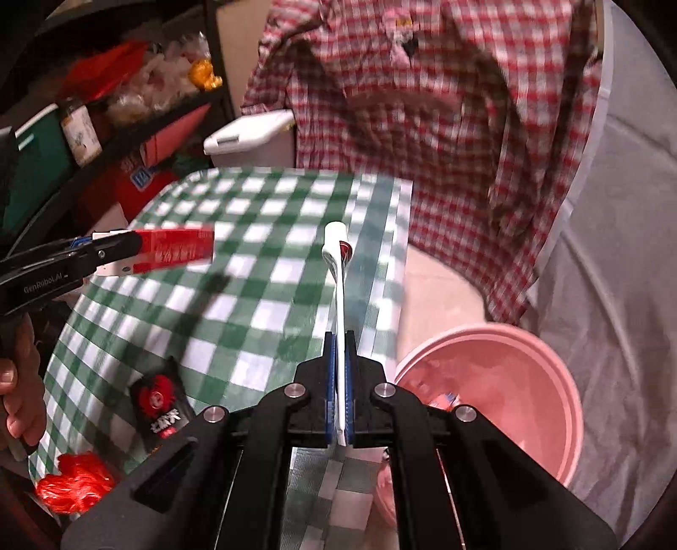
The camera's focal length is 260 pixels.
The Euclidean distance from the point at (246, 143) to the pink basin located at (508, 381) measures 26.5 inches.
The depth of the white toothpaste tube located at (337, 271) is 4.9 inches.
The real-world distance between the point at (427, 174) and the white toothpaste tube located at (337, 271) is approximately 21.8 inches.
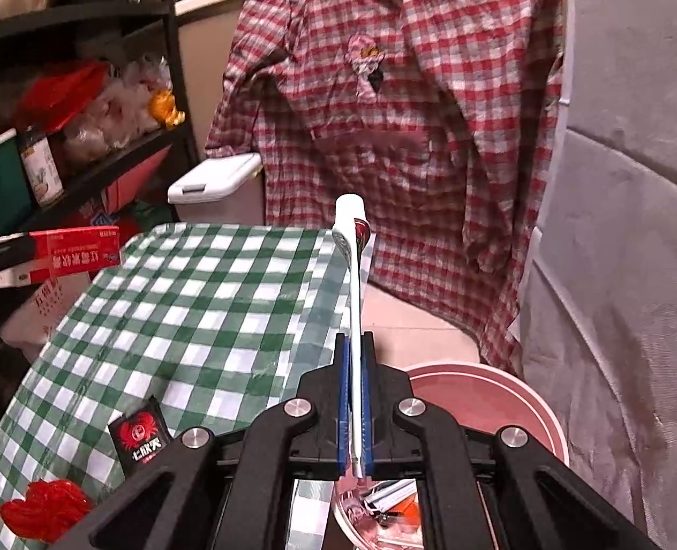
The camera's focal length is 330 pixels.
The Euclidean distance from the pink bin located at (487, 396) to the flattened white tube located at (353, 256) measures 12.8 inches.
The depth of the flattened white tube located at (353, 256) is 4.9 inches.
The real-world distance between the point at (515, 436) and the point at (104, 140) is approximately 33.9 inches.
